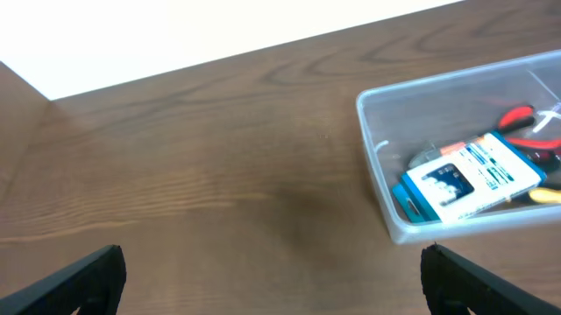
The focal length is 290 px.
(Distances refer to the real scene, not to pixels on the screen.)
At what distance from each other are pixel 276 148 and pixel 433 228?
0.26 meters

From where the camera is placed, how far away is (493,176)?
32.2cm

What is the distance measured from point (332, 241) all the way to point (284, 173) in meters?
0.12

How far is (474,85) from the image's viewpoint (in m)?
0.36

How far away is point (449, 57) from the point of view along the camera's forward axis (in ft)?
1.62

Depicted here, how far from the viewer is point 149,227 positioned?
433 millimetres

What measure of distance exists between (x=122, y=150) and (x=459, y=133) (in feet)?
1.88

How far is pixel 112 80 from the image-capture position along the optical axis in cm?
63.7

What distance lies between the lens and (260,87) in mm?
547

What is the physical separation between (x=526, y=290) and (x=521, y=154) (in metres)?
0.15

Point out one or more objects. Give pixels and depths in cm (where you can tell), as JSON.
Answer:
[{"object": "container", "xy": [379, 188]}, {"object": "packet", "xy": [473, 179], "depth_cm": 32.8}]

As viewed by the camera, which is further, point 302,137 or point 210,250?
point 302,137

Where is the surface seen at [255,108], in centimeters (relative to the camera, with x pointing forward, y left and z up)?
(52.2, 4.9, 9.1)

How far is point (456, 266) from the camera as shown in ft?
0.25

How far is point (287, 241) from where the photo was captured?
38.1 centimetres

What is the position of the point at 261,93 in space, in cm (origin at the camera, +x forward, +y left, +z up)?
(53.8, 3.9, 12.2)

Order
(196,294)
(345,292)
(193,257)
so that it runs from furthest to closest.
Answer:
1. (193,257)
2. (196,294)
3. (345,292)

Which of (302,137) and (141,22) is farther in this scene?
(141,22)
